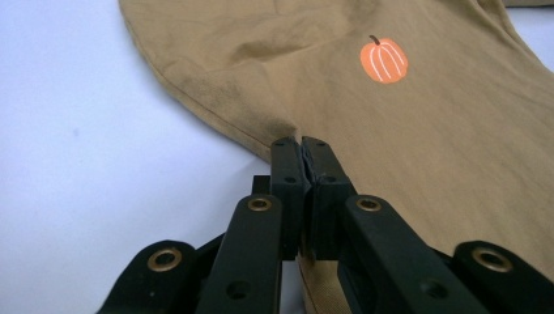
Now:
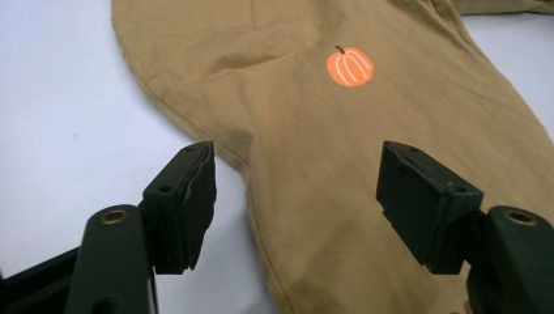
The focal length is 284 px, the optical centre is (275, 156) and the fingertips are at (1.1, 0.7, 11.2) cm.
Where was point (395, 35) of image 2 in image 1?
[431, 29]
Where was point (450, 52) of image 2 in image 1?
[493, 51]
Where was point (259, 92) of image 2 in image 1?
[284, 84]
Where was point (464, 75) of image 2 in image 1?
[510, 76]
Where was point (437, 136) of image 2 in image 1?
[483, 142]
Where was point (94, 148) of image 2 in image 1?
[99, 146]
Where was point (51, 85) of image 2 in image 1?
[51, 75]
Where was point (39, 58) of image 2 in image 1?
[39, 46]
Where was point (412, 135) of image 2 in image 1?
[454, 139]
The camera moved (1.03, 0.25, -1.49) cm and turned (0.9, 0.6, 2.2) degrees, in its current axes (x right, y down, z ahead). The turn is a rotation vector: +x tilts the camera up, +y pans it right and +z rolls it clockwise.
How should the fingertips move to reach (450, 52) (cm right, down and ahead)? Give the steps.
Same point in image 1: (493, 51)
Lens distortion: small
Without the rotation = (493, 51) rotated by (-0.9, -0.6, -2.2) degrees = (483, 49)
Shift in x = 483 - 450 = 33 px
Pixels from centre = 483 - 275 = 208 px
Depth = (focal length · move right - pixels from centre · move ahead) / shift = (284 · 1.03 - 208 · (-1.49)) / 33 = (292.52 - (-309.92)) / 33 = 602.44 / 33 = 18.3 cm
Right of the camera = (x - centre x) · depth / focal length = (450 - 275) · 18.3 / 284 = 11.3 cm
Down from the camera = (y - centre y) · depth / focal length = (52 - 156) · 18.3 / 284 = -6.7 cm
From the fingertips = (right, down, depth) - fingertips = (11.3, -6.7, 18.3) - (1.1, 0.7, 11.2) = (10.2, -7.4, 7.1) cm
Would closing now pinch that exact spot? no
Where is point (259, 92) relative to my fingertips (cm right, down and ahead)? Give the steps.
Same point in image 1: (284, 84)
Lens distortion: small
Without the rotation = (284, 84) rotated by (-0.9, -0.6, -2.2) degrees = (278, 89)
Shift in x = 278 - 259 = 19 px
Pixels from centre = 278 - 275 = 3 px
Depth = (focal length · move right - pixels from centre · move ahead) / shift = (284 · 1.03 - 3 · (-1.49)) / 19 = (292.52 - (-4.47)) / 19 = 296.99 / 19 = 15.6 cm
Right of the camera = (x - centre x) · depth / focal length = (259 - 275) · 15.6 / 284 = -0.9 cm
Down from the camera = (y - centre y) · depth / focal length = (92 - 156) · 15.6 / 284 = -3.5 cm
From the fingertips = (right, down, depth) - fingertips = (-0.9, -3.5, 15.6) - (1.1, 0.7, 11.2) = (-2.0, -4.2, 4.4) cm
Would closing now pinch that exact spot? no
